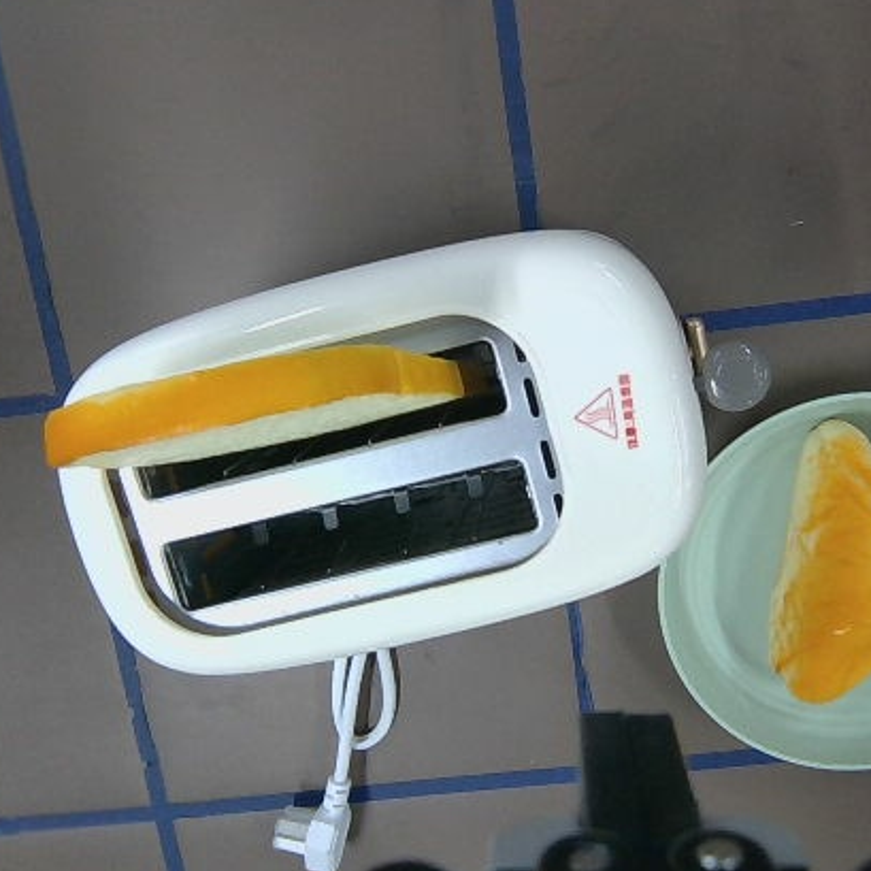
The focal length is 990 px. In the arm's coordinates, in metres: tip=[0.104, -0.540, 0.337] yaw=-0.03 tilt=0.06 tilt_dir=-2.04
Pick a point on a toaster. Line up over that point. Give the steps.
Toaster: at (516, 499)
Going straight down, the gripper lands at: (601, 501)
Offset right in the image ≈ -0.030 m
Offset up in the image ≈ -0.004 m
Image right, in the arm's axes = (cos(yaw), sin(yaw)) = (cos(-0.03), sin(-0.03)) = (1.000, -0.030)
Image up, in the arm's axes = (-sin(yaw), cos(yaw)) = (0.030, 1.000)
Move = offset right × image right + offset up × image up = -0.030 × (1.000, -0.030) + (-0.004) × (0.030, 1.000) = (-0.030, -0.003) m
Goal = tip + move = (0.104, -0.540) + (-0.030, -0.003) = (0.074, -0.543) m
Distance to move = √((-0.030)² + (-0.003)²) = 0.030 m
Lined up before the move (within 0.02 m)? 0.030 ≥ 0.02, so no
